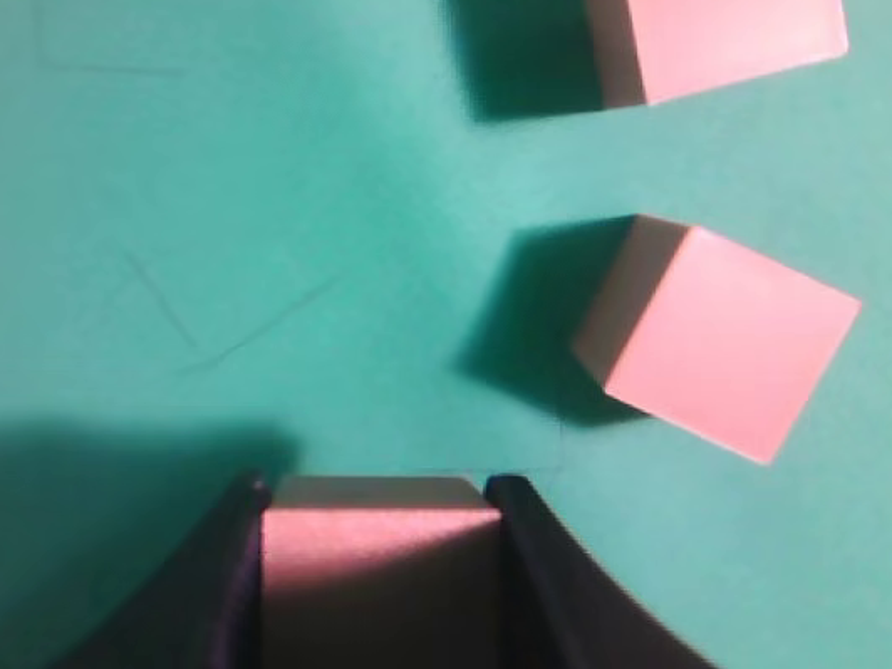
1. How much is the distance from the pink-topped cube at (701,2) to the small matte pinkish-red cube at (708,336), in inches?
2.0 inches.
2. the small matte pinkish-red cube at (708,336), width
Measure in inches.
1.5 inches.
